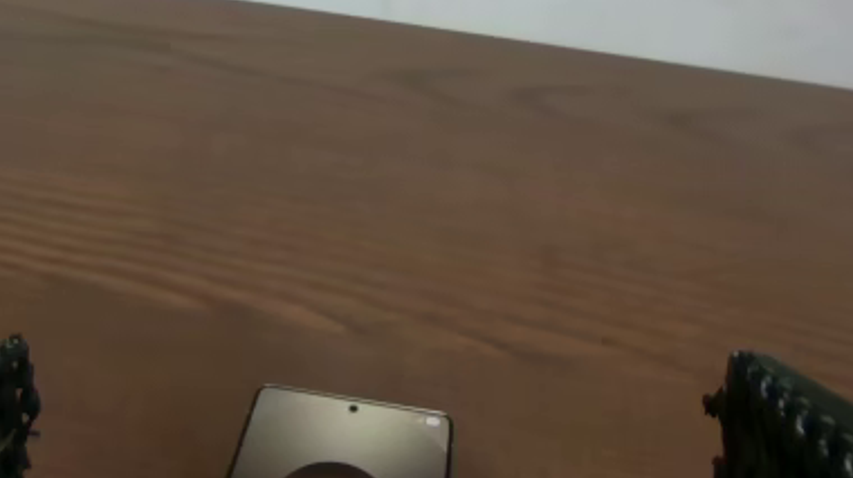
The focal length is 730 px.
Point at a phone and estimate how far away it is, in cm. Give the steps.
Position in the image: (337, 472)
Endpoints: (234, 461), (450, 461)
Apparent size = 450 - 234 = 216 px
Physical size ≈ 7.7 cm
Distance = focal length × physical size / apparent size = 730 × 7.7 / 216 = 26.0 cm
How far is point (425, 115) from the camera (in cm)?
49.1
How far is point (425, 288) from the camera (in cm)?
35.2
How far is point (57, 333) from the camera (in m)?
0.303
